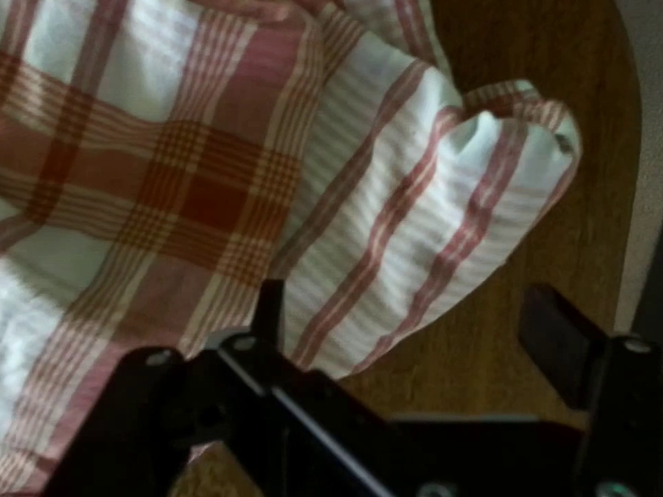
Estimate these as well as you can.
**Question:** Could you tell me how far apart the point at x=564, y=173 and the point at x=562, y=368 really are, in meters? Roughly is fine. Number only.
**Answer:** 0.09

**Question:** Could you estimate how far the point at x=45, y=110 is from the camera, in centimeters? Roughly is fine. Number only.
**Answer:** 19

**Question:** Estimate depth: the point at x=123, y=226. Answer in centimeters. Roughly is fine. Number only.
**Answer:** 21

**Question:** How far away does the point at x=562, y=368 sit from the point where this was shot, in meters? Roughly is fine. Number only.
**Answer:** 0.14

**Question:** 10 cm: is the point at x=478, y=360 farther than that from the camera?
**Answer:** Yes

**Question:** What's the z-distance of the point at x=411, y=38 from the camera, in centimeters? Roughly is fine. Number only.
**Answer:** 22

